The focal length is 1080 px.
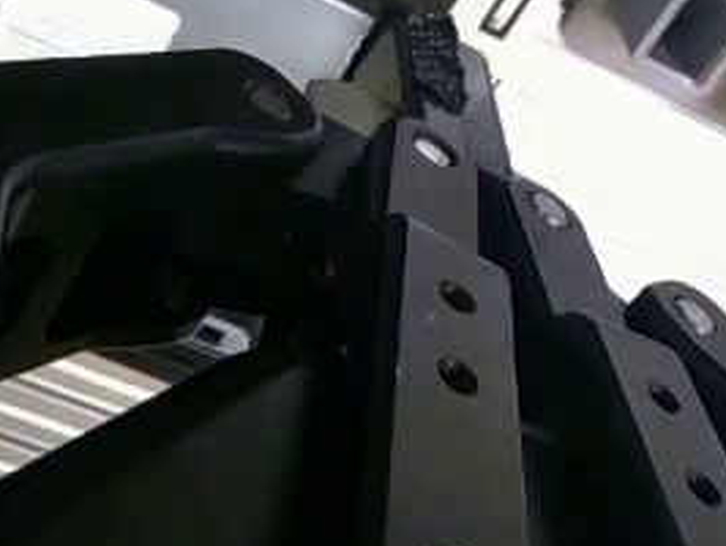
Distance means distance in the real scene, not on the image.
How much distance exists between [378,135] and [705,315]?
1.59 inches

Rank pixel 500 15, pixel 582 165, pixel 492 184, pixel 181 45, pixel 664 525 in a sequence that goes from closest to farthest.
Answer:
1. pixel 664 525
2. pixel 492 184
3. pixel 500 15
4. pixel 181 45
5. pixel 582 165

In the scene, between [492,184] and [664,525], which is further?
[492,184]

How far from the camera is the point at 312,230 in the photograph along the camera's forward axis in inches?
4.38

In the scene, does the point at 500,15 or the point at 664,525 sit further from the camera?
the point at 500,15

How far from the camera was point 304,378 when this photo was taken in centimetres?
8.7

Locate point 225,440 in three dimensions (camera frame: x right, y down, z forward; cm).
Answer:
(-1.0, 1.1, 7.8)

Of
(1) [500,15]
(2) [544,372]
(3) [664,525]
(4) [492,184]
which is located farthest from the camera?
(1) [500,15]

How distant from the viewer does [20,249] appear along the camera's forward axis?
88mm

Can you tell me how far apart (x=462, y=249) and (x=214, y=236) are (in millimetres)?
25

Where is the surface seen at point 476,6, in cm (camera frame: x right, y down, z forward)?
(2.1, -4.9, 19.5)

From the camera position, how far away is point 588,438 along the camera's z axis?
0.093m

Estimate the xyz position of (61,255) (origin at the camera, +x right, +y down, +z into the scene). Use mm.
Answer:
(-26, -2, 93)

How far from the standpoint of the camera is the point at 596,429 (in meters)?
0.092

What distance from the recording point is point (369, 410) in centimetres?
7.7

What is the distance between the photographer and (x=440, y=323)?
0.290ft

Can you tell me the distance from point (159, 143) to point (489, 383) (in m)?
0.037

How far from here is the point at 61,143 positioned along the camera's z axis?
9.0cm

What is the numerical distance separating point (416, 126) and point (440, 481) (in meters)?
0.056

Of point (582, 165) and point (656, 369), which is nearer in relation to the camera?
point (656, 369)

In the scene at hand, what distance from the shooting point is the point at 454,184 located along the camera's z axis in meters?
0.115

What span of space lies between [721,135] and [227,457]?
1.216ft

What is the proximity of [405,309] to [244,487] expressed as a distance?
2.0 cm
